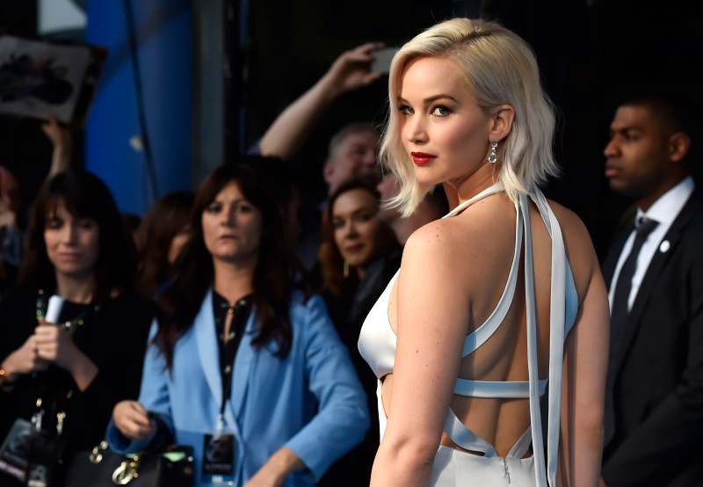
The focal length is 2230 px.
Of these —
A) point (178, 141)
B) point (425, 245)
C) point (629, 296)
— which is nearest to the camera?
point (425, 245)

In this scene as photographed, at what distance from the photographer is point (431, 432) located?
3.76m

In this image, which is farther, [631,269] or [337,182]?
[337,182]

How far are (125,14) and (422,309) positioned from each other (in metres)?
8.52

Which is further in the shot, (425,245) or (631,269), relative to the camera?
(631,269)

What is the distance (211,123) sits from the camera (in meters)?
12.1

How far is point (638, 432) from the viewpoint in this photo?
7293mm

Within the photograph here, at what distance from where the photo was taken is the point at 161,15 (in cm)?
1199

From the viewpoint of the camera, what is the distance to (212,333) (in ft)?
22.6

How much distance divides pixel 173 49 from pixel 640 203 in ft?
13.7

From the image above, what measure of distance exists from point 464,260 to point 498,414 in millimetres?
349

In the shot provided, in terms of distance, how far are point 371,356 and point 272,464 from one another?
2.26 m

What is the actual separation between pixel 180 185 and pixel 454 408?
8.37 meters

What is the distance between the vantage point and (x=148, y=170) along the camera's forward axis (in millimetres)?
12094

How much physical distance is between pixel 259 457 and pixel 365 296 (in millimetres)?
1606

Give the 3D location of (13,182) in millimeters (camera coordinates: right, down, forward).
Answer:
(-1679, -303, 11070)

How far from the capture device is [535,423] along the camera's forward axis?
3.91 m

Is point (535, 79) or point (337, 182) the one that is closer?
point (535, 79)

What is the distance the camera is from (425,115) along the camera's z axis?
4062 mm

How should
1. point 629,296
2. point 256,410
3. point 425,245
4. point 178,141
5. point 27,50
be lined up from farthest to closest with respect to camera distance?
point 178,141 → point 27,50 → point 629,296 → point 256,410 → point 425,245

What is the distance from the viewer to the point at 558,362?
3.97m

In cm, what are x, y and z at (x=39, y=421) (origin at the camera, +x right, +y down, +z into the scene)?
(-100, 57, 714)

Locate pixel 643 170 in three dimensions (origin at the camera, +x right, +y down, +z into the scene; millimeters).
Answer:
(1104, -277, 8414)
